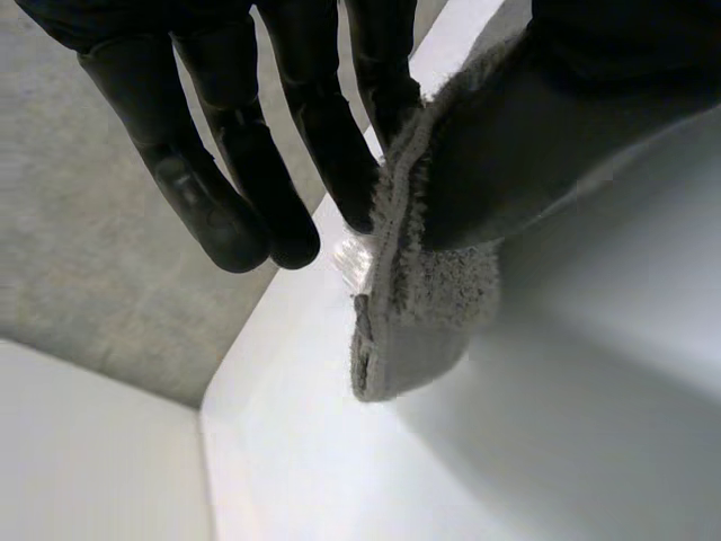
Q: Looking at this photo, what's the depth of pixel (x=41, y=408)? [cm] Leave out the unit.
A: 44.7
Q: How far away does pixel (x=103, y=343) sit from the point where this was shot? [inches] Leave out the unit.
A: 22.2
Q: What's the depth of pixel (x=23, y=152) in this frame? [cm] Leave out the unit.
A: 49.0
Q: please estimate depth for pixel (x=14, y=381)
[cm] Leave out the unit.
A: 46.0
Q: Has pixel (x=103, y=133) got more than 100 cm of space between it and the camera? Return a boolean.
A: False
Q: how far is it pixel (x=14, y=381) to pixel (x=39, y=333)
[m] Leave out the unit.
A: 0.090
